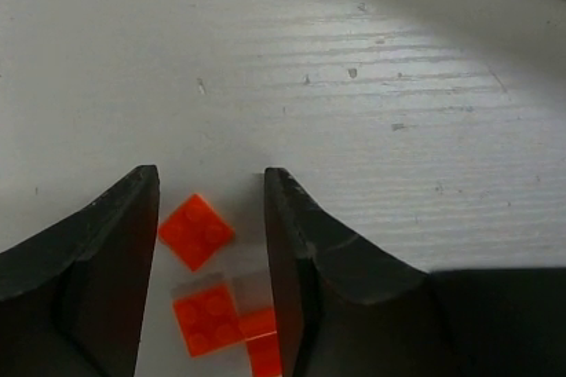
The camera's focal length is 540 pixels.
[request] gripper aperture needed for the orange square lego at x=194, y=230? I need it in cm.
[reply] approx. 1.6 centimetres
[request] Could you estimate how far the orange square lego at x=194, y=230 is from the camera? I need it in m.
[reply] approx. 0.152 metres
